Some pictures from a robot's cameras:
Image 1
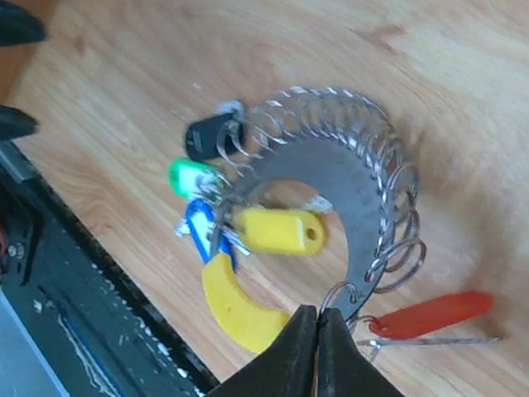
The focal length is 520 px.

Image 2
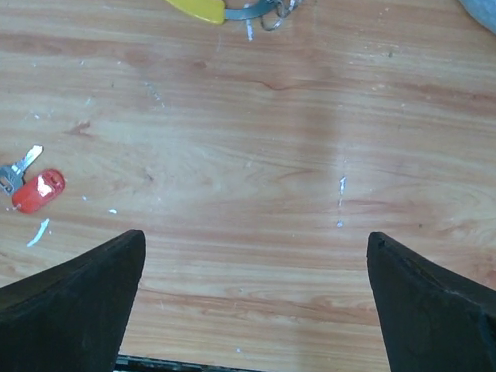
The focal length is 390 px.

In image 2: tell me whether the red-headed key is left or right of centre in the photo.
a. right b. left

b.

